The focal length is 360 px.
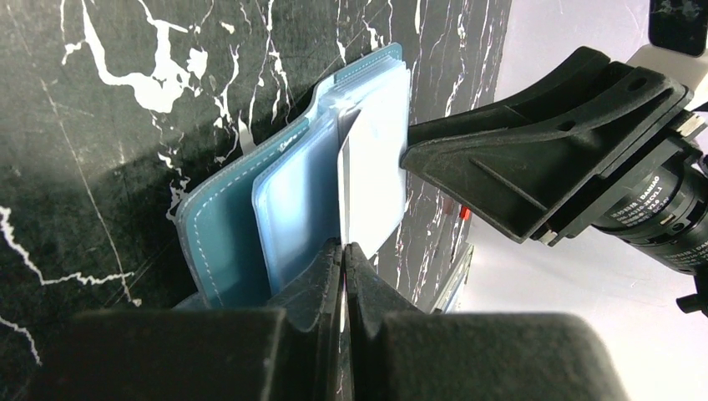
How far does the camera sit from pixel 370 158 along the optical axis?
0.555ft

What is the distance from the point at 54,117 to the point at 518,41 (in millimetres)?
583

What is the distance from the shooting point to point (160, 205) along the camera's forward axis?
10.1 centimetres

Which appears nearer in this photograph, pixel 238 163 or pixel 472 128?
pixel 238 163

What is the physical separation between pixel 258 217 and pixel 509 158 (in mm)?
144

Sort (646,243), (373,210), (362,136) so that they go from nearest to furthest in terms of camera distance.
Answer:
(362,136), (373,210), (646,243)

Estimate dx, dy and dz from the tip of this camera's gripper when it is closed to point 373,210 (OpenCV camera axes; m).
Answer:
(0.016, -0.015, 0.038)

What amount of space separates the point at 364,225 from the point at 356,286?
0.287 ft

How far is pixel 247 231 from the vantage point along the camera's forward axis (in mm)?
108

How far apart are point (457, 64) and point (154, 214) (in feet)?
0.989

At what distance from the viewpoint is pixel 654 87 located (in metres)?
0.158

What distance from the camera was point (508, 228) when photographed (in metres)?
0.202

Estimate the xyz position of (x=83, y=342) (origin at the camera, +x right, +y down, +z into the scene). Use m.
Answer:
(-0.024, 0.012, 0.032)

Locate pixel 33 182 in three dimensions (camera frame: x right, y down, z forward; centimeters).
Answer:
(-6.6, -0.4, 7.4)

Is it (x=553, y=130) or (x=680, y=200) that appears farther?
(x=680, y=200)

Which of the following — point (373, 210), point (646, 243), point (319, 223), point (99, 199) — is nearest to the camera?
point (99, 199)

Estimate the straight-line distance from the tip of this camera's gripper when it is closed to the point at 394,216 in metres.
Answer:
0.077

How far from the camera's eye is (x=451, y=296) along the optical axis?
621 mm

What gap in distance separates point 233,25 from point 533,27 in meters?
0.532

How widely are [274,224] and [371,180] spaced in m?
0.078

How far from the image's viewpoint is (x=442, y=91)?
12.00 inches

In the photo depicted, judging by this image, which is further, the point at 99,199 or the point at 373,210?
the point at 373,210

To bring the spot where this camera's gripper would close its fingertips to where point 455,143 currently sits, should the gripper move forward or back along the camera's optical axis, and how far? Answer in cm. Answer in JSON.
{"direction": "forward", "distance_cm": 4.2}

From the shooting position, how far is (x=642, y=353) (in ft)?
2.001

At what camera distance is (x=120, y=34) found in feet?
0.268

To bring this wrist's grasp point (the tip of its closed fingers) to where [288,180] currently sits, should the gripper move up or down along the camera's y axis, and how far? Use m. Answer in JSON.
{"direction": "up", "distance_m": 0.025}

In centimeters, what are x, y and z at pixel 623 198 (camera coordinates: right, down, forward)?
(14.9, -0.3, 19.3)
